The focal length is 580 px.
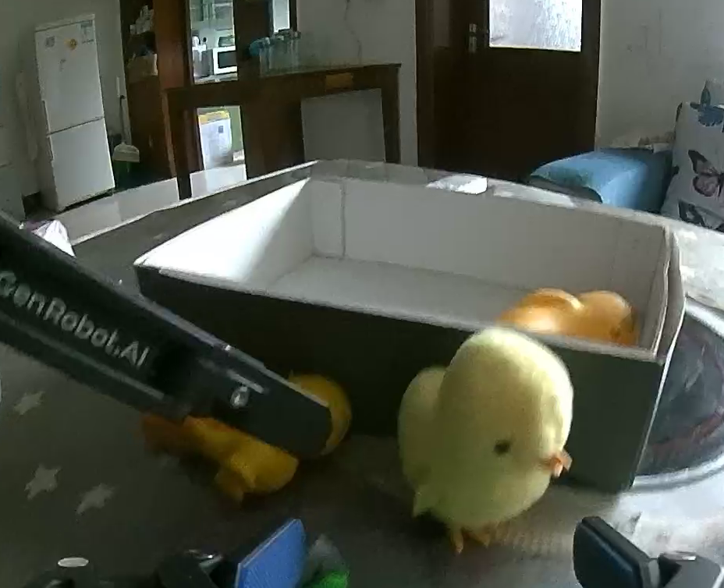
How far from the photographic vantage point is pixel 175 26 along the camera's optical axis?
3.962 meters

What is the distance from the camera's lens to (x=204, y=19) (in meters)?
4.085

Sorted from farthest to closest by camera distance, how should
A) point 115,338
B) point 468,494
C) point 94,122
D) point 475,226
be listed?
point 94,122 → point 475,226 → point 468,494 → point 115,338

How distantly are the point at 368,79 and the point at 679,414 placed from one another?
244.8 cm

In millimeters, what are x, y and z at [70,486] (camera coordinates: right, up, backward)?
(-153, -91, -259)

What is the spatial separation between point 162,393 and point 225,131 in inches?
176.32

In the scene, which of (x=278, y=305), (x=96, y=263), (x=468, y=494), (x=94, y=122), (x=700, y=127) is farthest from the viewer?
(x=94, y=122)

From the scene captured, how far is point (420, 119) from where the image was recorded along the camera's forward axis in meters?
2.556

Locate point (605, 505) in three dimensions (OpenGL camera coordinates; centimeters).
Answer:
(10.5, -9.0, -22.2)

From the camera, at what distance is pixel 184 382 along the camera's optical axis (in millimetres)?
115

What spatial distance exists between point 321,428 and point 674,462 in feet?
0.592

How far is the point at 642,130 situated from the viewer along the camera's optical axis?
5.795 feet

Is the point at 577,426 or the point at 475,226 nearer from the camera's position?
the point at 577,426

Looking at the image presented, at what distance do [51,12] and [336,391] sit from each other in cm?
477.2

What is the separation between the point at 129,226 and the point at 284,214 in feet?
1.091

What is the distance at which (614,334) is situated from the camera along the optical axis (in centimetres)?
27.7

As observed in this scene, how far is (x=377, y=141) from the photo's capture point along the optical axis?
2758mm

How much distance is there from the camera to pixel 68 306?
0.099 m

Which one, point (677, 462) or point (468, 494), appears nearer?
point (468, 494)

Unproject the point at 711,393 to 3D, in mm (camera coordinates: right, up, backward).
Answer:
(202, -53, -288)

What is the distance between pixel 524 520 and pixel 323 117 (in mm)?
2911

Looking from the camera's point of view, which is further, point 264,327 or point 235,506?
point 264,327

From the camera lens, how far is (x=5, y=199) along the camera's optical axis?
3789 mm
